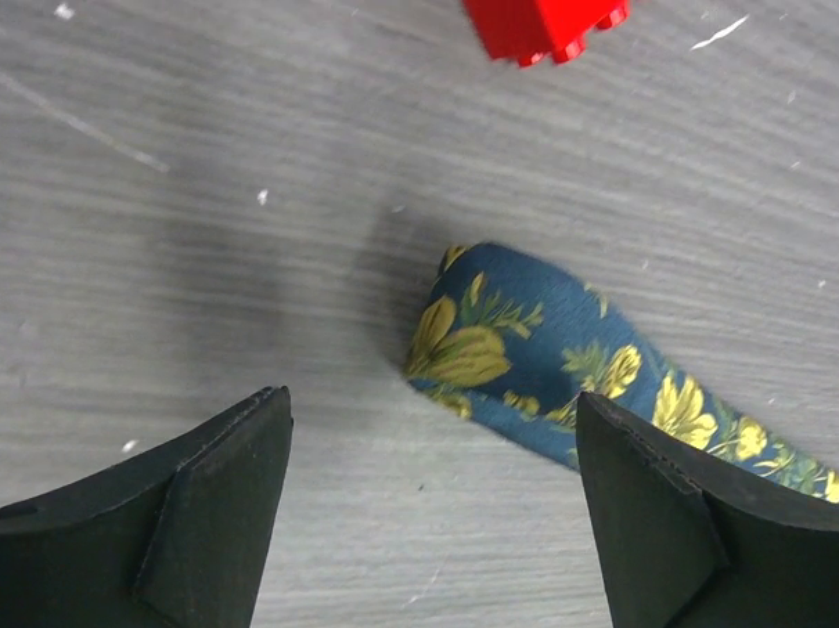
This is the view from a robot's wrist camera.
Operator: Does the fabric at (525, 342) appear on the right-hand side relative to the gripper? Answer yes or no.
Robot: Yes
